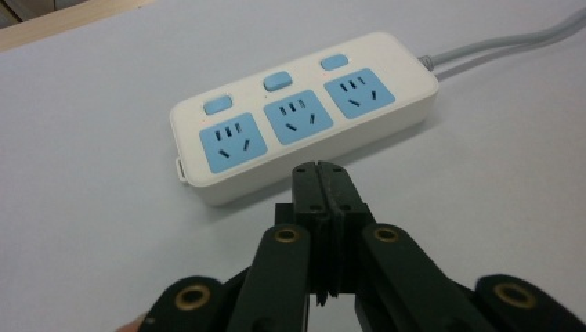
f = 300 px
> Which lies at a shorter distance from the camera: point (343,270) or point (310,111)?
Point (343,270)
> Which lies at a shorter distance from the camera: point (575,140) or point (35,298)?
Point (35,298)
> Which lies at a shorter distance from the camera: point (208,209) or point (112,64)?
Point (208,209)
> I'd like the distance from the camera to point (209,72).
10.0 inches
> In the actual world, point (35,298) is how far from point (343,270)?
7.3 inches
